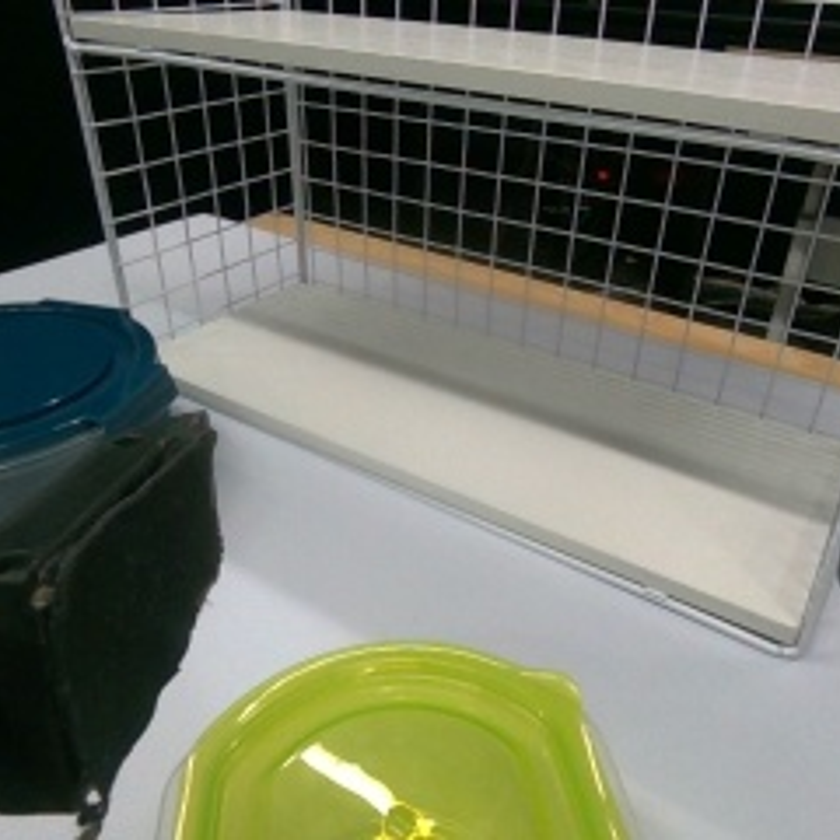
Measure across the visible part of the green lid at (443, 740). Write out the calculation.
Actual size ≈ 10.0 cm
Edges: (201, 740), (596, 740)
Apparent size = 596 − 201 = 395 px
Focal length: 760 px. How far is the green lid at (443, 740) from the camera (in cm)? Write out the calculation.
Depth = focal length × actual size / apparent size = 760 × 10.0 / 395 = 19.2 cm
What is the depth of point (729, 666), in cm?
29.4
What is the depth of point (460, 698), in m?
0.206
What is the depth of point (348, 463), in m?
0.394
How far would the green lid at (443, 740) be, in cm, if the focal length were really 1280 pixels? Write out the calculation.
Depth = focal length × actual size / apparent size = 1280 × 10.0 / 395 = 32.4 cm
